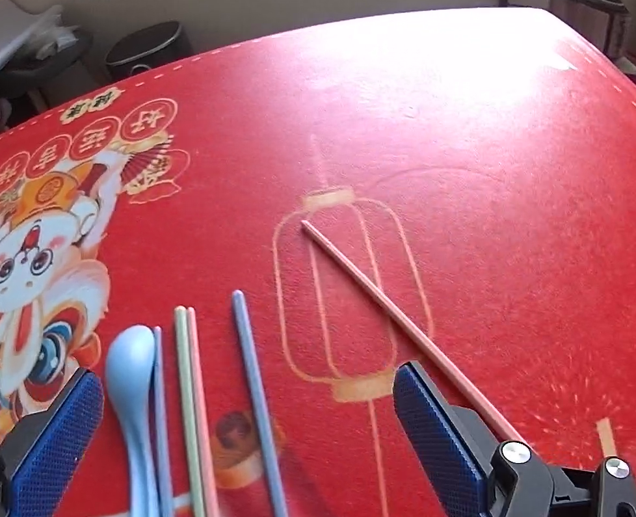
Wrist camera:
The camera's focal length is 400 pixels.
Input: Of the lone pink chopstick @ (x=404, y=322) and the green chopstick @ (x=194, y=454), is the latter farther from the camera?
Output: No
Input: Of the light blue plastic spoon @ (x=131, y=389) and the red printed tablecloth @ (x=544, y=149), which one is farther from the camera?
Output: red printed tablecloth
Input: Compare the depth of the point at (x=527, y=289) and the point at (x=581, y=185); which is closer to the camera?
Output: point at (x=527, y=289)
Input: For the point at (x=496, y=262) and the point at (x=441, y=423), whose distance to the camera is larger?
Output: point at (x=496, y=262)
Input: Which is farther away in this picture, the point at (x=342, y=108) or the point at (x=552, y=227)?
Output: point at (x=342, y=108)
